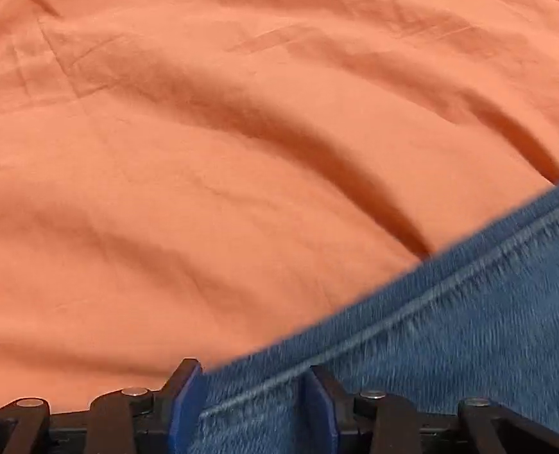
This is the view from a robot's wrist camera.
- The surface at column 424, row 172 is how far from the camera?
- 19.8 cm
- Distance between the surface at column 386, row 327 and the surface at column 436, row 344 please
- 1.8 cm
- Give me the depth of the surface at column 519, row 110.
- 23.7 cm
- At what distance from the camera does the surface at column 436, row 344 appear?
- 14.5 cm
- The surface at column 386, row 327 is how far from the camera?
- 14.8 cm
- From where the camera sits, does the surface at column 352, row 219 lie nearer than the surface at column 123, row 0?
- Yes
